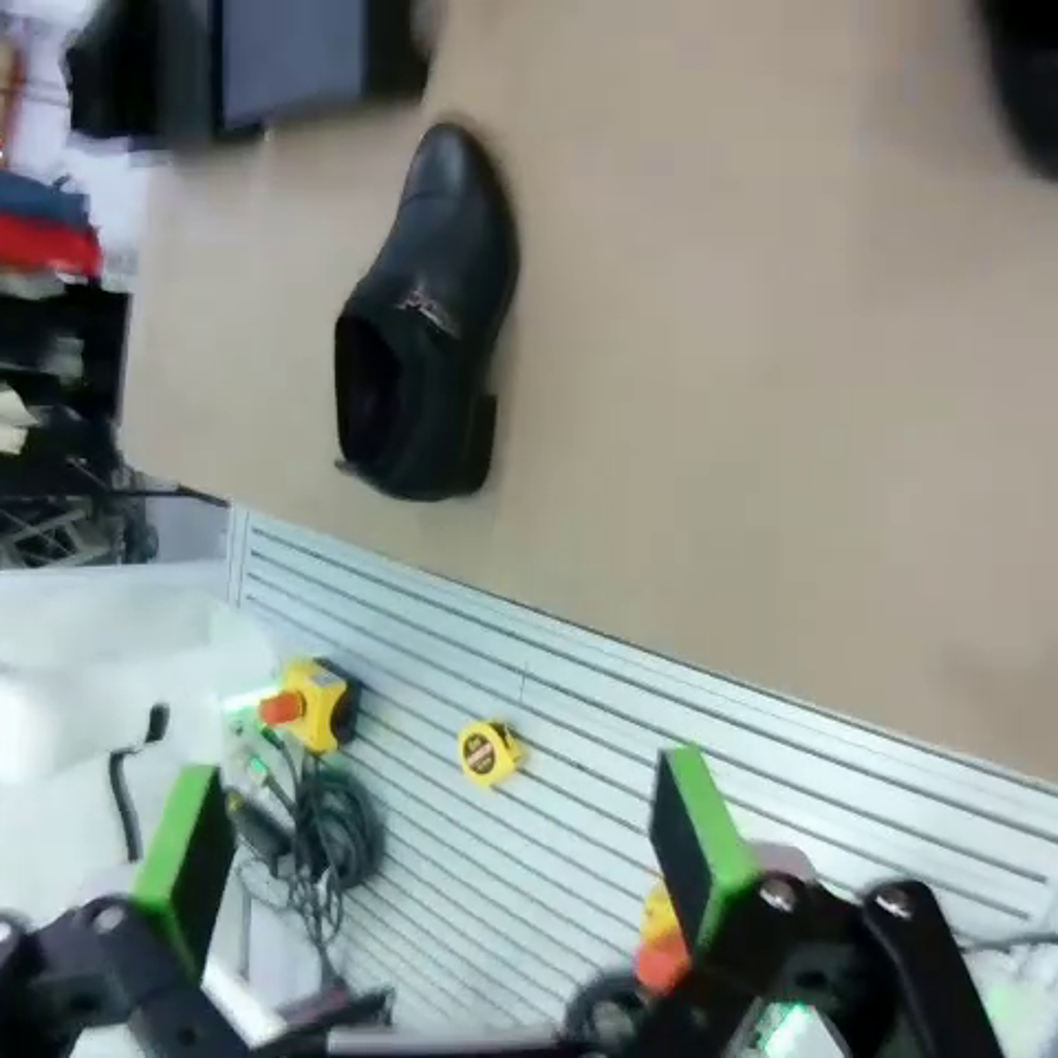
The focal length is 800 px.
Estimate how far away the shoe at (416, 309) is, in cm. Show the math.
Real span ≈ 10.4 cm
Endpoints: (348, 300), (501, 322)
Span in pixels = √((501 − 348)² + (322 − 300)²) = 155 px
Depth = focal length × real span ÷ span in pixels = 800 × 10.4 ÷ 155 = 53.7 cm
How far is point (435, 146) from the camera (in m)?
0.518
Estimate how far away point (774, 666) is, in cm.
41.0
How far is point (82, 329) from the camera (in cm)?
170.4
